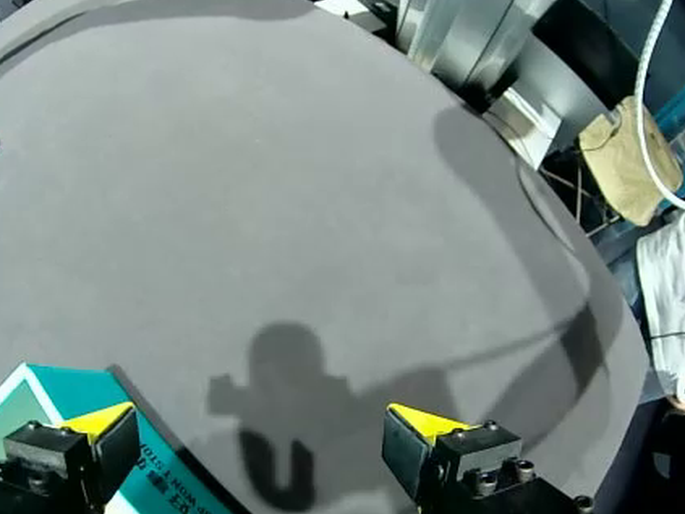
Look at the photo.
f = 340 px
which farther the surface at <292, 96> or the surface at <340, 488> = The surface at <292, 96>.
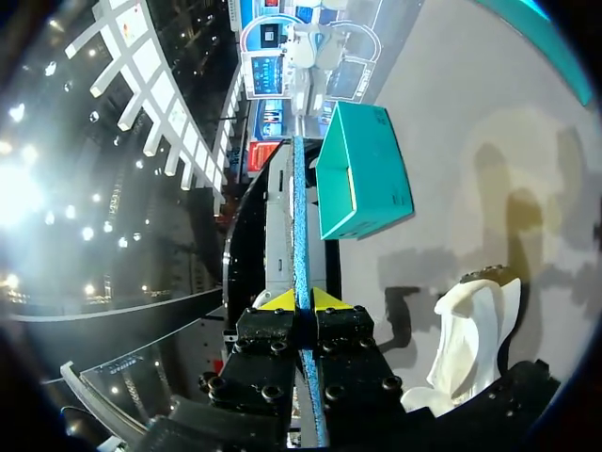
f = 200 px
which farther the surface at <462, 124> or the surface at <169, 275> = The surface at <169, 275>.
